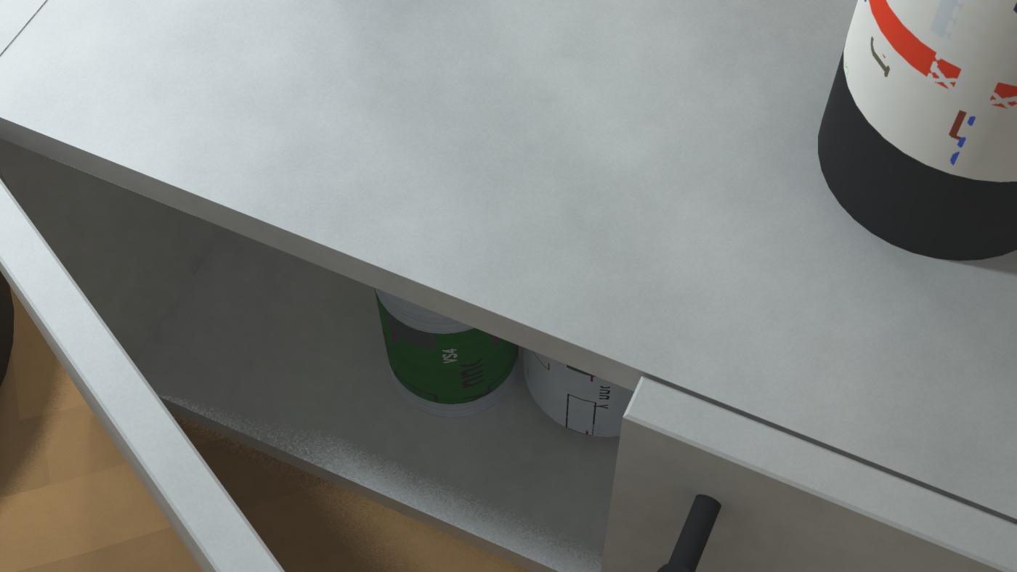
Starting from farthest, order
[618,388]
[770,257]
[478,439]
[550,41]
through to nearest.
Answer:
[478,439] > [618,388] > [550,41] > [770,257]

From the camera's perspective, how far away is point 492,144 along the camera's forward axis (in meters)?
0.414

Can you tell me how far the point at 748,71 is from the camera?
42.8 cm

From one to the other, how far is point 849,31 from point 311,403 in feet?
1.010

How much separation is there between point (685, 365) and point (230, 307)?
0.980 ft

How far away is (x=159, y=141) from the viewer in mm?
417

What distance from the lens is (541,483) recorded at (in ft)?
1.862

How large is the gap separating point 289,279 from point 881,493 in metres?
0.340

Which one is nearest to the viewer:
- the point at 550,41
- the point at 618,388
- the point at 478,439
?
the point at 550,41

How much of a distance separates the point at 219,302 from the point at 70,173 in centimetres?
13.1

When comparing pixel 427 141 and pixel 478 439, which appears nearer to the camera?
pixel 427 141

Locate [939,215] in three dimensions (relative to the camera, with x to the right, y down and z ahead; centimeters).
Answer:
(12.1, -2.0, 37.4)

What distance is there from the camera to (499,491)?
566 mm

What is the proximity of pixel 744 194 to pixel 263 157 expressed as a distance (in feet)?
0.486

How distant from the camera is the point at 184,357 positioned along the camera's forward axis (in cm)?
60.1

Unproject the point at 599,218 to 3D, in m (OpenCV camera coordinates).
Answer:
(0.027, -0.020, 0.400)

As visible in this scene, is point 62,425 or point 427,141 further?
point 62,425

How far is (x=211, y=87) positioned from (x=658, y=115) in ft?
0.468

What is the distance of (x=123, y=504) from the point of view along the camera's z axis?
58.0 cm

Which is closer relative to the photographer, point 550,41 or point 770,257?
point 770,257

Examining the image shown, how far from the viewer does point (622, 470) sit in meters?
0.397

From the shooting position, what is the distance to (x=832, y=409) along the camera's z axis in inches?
14.43

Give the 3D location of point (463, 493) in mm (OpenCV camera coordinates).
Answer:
(-19, 88, 566)
